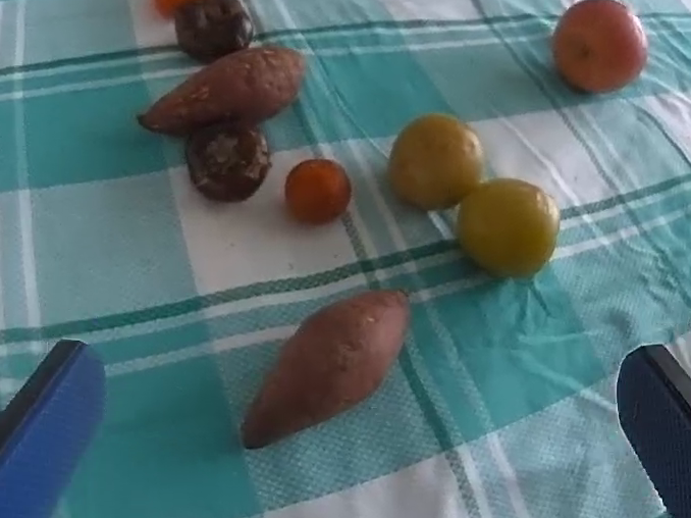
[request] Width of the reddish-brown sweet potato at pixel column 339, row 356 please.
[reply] About 1.5 inches
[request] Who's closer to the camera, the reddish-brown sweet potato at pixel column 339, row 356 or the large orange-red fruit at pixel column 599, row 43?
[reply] The reddish-brown sweet potato
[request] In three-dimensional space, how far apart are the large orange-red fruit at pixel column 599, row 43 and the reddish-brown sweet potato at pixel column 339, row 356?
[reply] About 11.3 inches
